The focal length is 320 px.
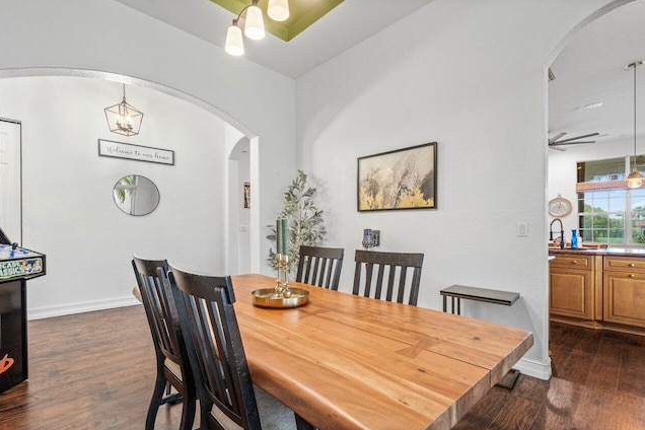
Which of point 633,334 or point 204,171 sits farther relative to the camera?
point 204,171

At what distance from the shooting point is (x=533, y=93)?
2.38 meters

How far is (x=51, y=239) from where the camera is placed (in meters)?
3.88

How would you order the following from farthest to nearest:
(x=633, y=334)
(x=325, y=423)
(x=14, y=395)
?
(x=633, y=334), (x=14, y=395), (x=325, y=423)

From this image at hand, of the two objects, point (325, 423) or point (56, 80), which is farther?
point (56, 80)

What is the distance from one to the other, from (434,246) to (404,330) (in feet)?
6.10

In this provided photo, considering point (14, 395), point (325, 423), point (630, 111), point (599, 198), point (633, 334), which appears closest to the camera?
point (325, 423)

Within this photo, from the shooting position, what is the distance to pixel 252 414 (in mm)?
952

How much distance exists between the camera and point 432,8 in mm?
2987

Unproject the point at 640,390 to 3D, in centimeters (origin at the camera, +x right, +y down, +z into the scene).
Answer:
(215, 119, 214)

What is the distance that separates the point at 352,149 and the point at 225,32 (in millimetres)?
1862

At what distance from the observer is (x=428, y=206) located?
9.78 feet

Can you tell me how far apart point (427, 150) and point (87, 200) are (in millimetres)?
4265

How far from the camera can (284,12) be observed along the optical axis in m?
1.76

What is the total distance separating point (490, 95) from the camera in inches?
103

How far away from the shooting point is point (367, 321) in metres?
1.35

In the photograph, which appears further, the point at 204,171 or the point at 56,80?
the point at 204,171

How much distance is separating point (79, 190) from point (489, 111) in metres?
4.80

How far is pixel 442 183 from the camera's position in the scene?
2902mm

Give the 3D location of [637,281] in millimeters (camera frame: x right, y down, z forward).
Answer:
(3216, 679, 3241)

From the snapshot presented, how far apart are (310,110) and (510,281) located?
3083mm

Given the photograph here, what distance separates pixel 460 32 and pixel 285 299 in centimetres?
275

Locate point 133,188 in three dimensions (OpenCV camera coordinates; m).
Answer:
(-2.70, -0.38, 4.52)
